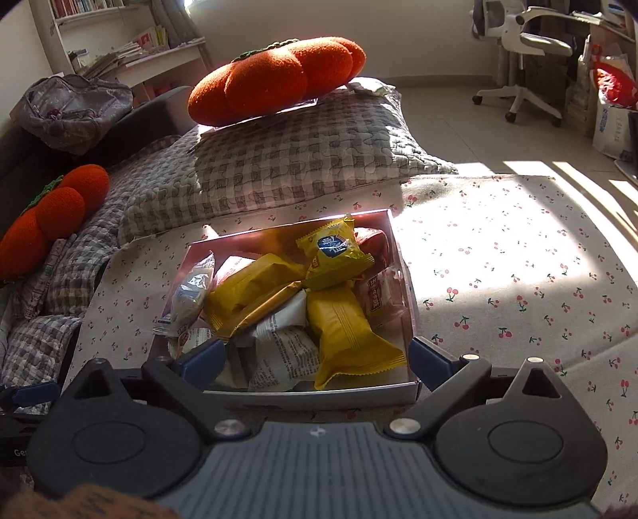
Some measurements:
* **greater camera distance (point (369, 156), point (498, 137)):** point (498, 137)
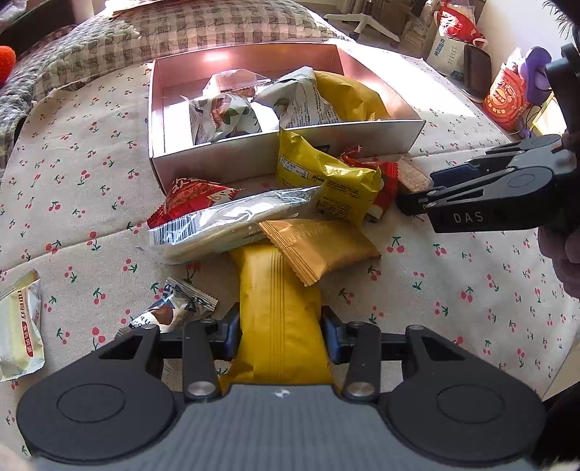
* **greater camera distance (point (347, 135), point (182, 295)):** point (347, 135)
